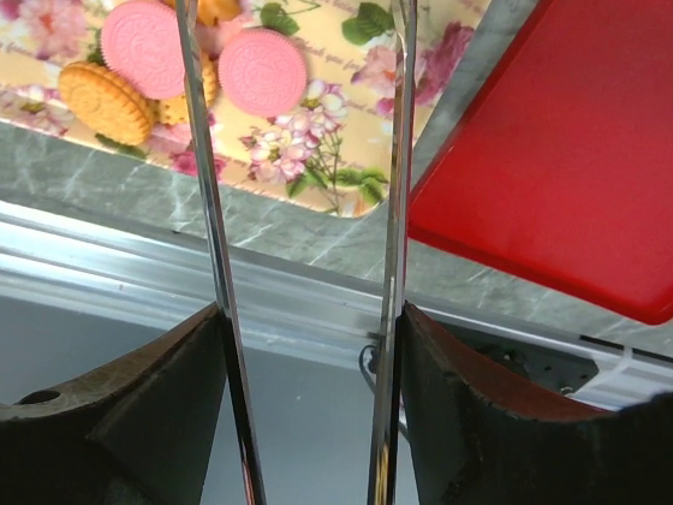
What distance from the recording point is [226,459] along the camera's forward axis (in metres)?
0.513

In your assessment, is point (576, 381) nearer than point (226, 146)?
No

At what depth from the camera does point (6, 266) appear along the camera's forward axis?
0.325 metres

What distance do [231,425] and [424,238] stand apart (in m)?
0.286

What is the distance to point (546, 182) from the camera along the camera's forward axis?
29.8 centimetres

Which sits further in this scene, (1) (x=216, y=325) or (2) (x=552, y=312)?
(2) (x=552, y=312)

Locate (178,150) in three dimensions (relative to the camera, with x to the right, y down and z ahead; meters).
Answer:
(-0.090, -0.058, 0.266)

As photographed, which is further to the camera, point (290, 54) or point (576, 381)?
point (576, 381)

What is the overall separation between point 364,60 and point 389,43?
15 millimetres

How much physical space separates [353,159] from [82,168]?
16.3 cm

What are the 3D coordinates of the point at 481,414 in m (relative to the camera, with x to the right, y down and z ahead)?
(0.021, 0.023, 0.068)

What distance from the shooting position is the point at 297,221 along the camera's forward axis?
0.312 metres

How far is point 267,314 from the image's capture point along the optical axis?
0.367 meters

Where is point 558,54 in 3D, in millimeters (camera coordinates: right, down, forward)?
(115, -103, 246)

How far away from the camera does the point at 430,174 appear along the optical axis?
28.6cm

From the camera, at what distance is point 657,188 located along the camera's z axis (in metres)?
0.305

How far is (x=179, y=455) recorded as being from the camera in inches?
3.90

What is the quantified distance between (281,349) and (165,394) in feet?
1.007

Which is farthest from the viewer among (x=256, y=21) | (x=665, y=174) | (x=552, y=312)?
(x=552, y=312)

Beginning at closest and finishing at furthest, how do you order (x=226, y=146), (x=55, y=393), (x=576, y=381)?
(x=55, y=393), (x=226, y=146), (x=576, y=381)

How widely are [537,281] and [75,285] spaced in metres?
0.337

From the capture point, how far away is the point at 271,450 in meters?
0.503

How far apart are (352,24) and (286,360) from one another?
0.271 meters
